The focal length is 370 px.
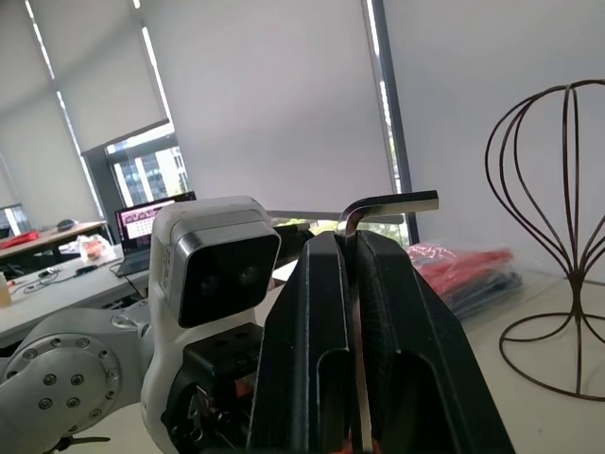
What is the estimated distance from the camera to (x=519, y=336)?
18.13 inches

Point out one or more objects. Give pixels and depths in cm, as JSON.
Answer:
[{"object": "loose hex key", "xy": [389, 203], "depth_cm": 9.8}]

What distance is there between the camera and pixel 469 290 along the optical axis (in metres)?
0.524

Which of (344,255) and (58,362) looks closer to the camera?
(344,255)

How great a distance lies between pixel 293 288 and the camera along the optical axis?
0.074 meters

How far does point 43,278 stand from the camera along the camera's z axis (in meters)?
1.267

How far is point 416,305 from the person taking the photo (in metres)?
0.067

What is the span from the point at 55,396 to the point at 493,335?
474mm

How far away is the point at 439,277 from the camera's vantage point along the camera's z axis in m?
0.528

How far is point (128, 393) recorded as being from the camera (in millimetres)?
210

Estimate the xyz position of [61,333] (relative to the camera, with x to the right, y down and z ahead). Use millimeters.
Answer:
(-126, 57, 196)

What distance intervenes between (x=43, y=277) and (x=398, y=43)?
1335mm

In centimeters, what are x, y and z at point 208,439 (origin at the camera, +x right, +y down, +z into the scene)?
(-3.9, 9.2, 16.0)

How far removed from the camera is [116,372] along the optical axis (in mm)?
204

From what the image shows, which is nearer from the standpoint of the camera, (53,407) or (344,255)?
(344,255)

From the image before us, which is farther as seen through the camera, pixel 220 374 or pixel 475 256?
pixel 475 256

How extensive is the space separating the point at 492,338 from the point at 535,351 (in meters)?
0.051

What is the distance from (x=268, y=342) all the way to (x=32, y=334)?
201 mm
